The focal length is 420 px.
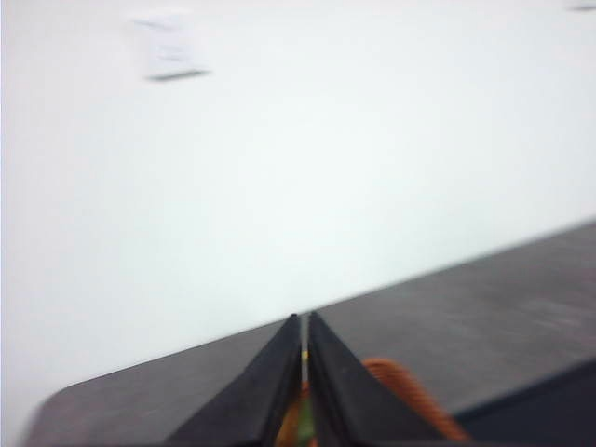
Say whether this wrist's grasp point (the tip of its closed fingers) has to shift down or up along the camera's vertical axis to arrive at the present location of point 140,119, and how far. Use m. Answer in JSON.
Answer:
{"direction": "up", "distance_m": 0.194}

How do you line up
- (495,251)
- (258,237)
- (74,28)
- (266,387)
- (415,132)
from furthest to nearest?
(495,251), (415,132), (258,237), (74,28), (266,387)

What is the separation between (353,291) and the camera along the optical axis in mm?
868

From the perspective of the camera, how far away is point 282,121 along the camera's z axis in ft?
2.425

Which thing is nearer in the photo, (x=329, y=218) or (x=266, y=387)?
(x=266, y=387)

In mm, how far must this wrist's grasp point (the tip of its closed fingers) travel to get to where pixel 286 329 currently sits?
15

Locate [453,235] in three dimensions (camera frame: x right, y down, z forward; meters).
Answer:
(0.320, 0.024, 0.918)

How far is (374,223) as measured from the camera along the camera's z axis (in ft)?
2.772

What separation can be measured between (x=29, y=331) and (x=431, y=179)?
772 millimetres

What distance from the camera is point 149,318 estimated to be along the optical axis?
74.2 centimetres

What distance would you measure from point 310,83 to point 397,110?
18.0 cm

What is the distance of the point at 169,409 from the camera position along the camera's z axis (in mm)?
631

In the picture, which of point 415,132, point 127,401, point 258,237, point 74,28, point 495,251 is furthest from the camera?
point 495,251

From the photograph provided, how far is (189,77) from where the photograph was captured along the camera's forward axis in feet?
2.215

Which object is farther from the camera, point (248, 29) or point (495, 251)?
point (495, 251)

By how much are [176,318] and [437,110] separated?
63.1 centimetres

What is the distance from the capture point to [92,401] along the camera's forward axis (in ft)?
2.227

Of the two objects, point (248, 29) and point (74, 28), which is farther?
point (248, 29)

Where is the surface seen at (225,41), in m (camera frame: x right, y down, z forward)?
(-0.127, -0.293, 0.681)

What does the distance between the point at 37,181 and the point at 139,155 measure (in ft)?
0.492

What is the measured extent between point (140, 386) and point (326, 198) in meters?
0.453

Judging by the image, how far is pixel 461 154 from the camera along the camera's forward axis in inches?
34.45

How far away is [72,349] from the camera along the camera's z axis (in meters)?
0.712

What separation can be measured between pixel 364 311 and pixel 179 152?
1.442 ft

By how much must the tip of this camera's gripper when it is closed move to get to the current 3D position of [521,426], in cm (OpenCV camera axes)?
(24.9, 20.4, 36.6)

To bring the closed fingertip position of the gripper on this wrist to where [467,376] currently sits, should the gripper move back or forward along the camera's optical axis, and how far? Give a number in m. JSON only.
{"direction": "forward", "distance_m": 0.463}

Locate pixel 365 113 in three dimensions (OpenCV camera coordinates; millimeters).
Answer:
(112, -206, 785)
